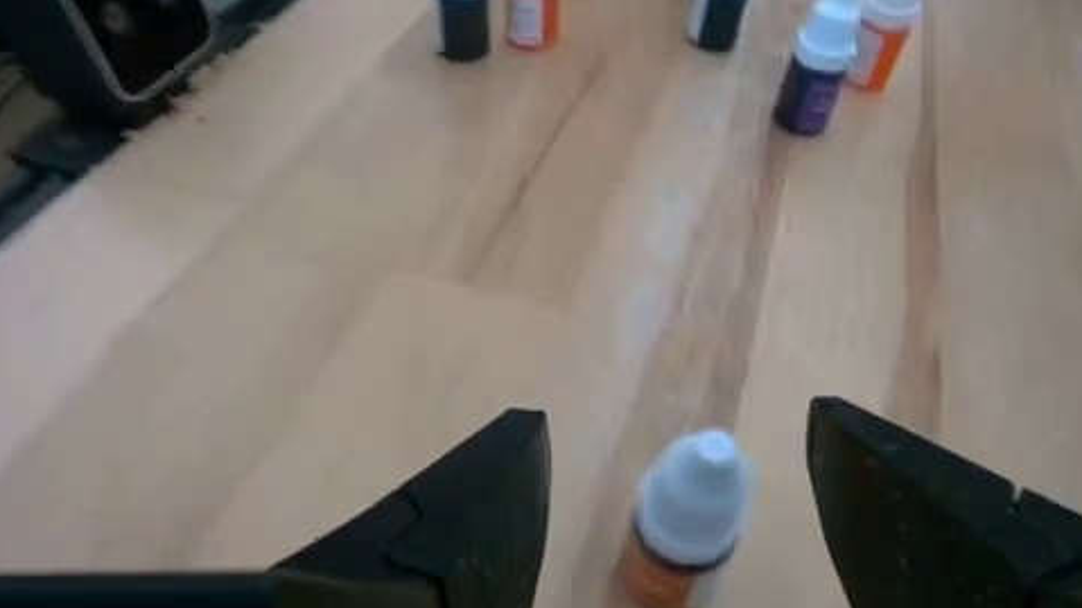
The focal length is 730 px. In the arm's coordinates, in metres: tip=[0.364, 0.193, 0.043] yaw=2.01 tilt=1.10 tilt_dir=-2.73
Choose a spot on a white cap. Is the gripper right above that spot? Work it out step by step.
White cap: at (694, 487)
Spot straight below the gripper: (675, 450)
Error right in the picture ≈ 0.003 m
Error up in the picture ≈ -0.005 m
Picture right, in the arm's axes = (cos(yaw), sin(yaw)) = (cos(2.01), sin(2.01)) = (-0.425, 0.905)
Picture up, in the arm's axes = (-sin(yaw), cos(yaw)) = (-0.905, -0.425)
Move = error right × picture right + error up × picture up = 0.003 × (-0.425, 0.905) + (-0.005) × (-0.905, -0.425) = (0.003, 0.005) m
Goal = tip + move = (0.364, 0.193) + (0.003, 0.005) = (0.367, 0.198) m
Length of the move = √(0.003² + 0.005²) = 0.006 m
Lined up (within 0.02 m)? 0.006 < 0.02, so yes
